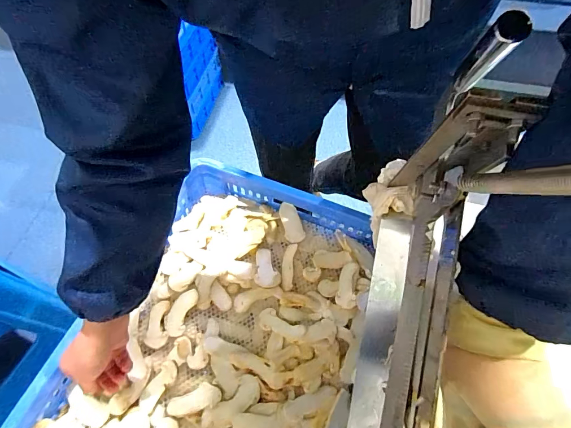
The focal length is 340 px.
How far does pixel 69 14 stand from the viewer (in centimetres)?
20.8

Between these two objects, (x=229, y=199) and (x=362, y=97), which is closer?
(x=362, y=97)

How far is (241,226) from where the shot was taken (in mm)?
592

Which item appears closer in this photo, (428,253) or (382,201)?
(428,253)

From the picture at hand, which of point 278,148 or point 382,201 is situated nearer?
point 382,201

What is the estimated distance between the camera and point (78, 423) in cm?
44.1

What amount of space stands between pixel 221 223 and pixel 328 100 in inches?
10.78

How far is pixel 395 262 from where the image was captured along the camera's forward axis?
0.417 m

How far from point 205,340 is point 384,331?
0.263m

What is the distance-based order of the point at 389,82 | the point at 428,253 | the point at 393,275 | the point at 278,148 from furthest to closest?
the point at 278,148 > the point at 389,82 > the point at 393,275 > the point at 428,253

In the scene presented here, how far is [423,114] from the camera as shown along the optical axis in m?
0.562

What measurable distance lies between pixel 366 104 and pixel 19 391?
36.45 inches

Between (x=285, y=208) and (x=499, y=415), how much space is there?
0.416 m

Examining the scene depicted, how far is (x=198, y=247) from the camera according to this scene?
1.836ft

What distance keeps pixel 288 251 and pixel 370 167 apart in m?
0.251

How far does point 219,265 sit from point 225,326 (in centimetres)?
9.6

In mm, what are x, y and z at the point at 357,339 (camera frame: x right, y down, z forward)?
(106, 185, 506)

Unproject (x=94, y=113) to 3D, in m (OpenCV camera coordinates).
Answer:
(-0.154, -0.081, 0.263)

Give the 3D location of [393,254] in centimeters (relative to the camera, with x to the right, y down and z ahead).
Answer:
(13.2, 5.0, 42.5)

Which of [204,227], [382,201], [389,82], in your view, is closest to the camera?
[382,201]

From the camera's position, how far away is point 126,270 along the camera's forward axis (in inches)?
13.58

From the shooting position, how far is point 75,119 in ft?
0.868

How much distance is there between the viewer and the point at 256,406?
46.0cm
